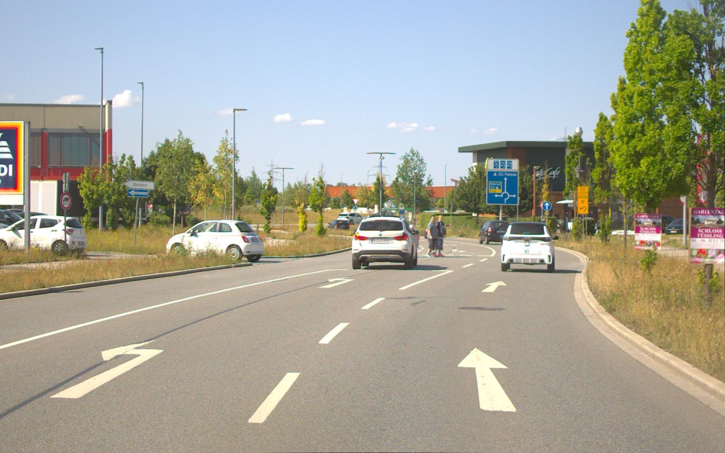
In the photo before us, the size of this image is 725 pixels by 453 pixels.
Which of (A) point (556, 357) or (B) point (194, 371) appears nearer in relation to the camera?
(B) point (194, 371)

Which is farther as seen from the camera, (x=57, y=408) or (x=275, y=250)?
(x=275, y=250)

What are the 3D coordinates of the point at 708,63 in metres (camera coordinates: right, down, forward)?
(5.39, -2.44, 20.02)

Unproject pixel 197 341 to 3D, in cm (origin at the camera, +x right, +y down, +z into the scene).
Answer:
(-193, 140, 1531)

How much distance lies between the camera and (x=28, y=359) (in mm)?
13253

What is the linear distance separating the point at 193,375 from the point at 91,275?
61.4 ft

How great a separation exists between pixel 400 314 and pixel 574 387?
8356 millimetres

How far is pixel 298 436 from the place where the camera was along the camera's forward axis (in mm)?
8879

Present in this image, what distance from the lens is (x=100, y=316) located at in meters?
19.7

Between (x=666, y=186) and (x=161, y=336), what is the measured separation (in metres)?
17.3

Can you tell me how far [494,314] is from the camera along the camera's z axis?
20.3 metres

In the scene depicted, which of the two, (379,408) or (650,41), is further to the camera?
(650,41)

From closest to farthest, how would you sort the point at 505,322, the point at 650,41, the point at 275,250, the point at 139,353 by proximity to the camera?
the point at 139,353 → the point at 505,322 → the point at 650,41 → the point at 275,250

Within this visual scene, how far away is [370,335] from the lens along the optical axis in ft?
54.1

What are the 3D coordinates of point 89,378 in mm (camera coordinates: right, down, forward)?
(-2446, 1402, 11679)

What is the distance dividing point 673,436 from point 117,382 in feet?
16.2

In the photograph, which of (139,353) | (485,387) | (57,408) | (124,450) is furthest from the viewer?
(139,353)

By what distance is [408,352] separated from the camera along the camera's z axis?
14.6 meters

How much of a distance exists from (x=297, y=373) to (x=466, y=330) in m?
5.70

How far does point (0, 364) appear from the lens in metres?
13.0

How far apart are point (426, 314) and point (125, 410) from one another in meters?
10.6

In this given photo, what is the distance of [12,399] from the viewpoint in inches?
406

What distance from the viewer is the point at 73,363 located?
42.6 feet
